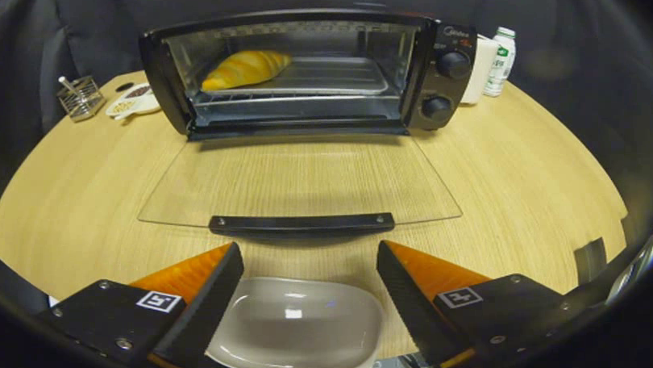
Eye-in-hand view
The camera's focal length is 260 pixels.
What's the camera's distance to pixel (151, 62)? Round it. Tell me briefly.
Close to 22 centimeters.
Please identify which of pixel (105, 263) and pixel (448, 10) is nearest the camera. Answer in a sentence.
Pixel (105, 263) is closest.
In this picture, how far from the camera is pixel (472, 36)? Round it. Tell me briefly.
Close to 21 centimeters.
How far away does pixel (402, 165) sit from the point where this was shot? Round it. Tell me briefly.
31 centimeters from the camera.
